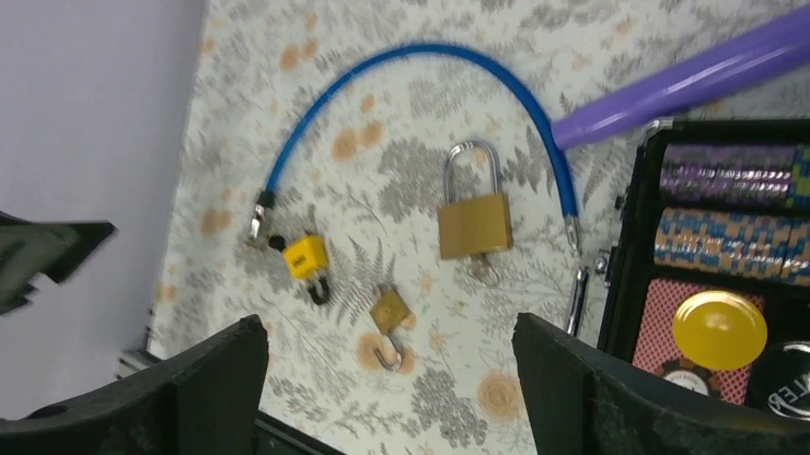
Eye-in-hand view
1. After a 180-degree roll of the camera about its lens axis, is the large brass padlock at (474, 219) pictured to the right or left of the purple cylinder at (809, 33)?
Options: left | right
right
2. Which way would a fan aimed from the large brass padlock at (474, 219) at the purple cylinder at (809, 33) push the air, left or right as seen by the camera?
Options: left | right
right
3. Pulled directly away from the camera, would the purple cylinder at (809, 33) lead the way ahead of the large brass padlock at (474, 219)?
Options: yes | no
no
